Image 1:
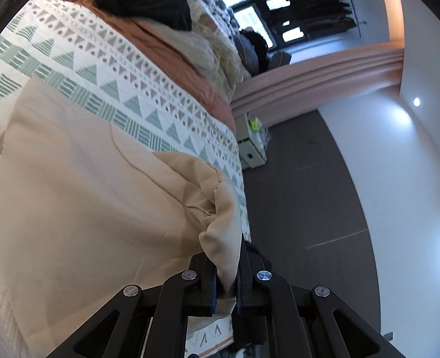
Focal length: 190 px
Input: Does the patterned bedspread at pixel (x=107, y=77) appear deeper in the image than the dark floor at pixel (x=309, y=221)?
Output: No.
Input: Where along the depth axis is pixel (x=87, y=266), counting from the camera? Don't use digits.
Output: Sixteen centimetres.
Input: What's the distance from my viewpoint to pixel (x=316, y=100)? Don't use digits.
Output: One hundred fifty-eight centimetres.
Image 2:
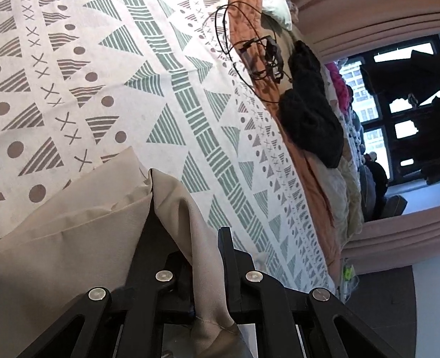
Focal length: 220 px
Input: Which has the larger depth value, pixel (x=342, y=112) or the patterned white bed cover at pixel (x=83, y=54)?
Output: Pixel (x=342, y=112).
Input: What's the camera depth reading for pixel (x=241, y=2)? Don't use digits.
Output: Forty-eight centimetres.
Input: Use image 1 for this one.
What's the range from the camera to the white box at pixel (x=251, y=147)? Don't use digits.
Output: One hundred fifty-eight centimetres.
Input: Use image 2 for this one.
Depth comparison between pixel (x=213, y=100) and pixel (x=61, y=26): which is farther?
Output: Pixel (x=213, y=100).
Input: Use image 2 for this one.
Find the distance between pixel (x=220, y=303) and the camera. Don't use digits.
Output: Seven centimetres.
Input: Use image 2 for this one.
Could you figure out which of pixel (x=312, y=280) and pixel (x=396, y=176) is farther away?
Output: Pixel (x=396, y=176).
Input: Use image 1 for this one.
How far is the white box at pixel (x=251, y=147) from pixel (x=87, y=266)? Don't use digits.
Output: One hundred fifty-two centimetres.
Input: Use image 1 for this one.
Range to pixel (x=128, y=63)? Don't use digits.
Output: Forty-five centimetres.
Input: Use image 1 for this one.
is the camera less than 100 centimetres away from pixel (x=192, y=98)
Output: Yes.
